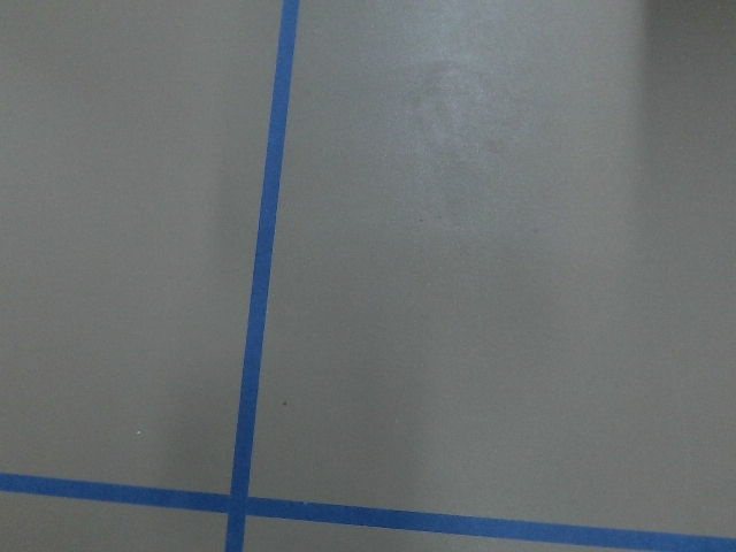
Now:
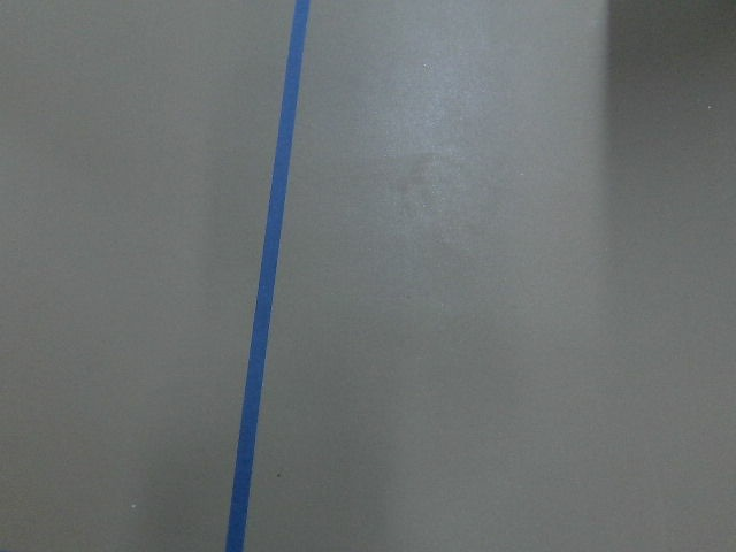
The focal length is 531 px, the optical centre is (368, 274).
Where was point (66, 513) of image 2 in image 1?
[72, 440]
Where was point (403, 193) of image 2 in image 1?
[415, 107]
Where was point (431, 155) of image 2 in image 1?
[447, 64]
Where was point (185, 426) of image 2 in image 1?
[188, 354]
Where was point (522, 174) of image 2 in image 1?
[548, 83]
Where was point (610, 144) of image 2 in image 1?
[649, 47]
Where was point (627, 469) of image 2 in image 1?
[652, 401]
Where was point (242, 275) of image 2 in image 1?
[242, 198]
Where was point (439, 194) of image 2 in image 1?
[455, 108]
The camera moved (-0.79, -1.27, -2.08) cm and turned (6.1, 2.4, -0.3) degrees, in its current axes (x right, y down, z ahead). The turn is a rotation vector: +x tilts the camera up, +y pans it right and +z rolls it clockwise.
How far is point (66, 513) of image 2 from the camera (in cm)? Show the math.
Same point in image 1: (72, 440)
Lens distortion: small
With the camera's turn undone = (72, 440) rotated by (-6.1, -2.4, 0.3) degrees = (28, 508)
Disparity in x = 28 - 66 = -38 px
Pixels from centre = 28 - 368 = -340 px
Depth = (focal length * move right - pixels from centre * move ahead) / disparity = (531 * (-0.79) - (-340) * (-2.08)) / (-38) = (-419.49 - 707.2) / (-38) = -1126.69 / (-38) = 29.6 cm
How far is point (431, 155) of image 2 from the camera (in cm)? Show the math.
Same point in image 1: (447, 64)
Lens distortion: small
With the camera's turn undone = (447, 64) rotated by (-6.1, -2.4, 0.3) degrees = (423, 128)
Disparity in y = 128 - 155 = -27 px
Pixels from centre = 128 - 274 = -146 px
Depth = (focal length * move down - pixels from centre * move ahead) / disparity = (531 * (-1.27) - (-146) * (-2.08)) / (-27) = (-674.37 - 303.68) / (-27) = -978.05 / (-27) = 36.2 cm
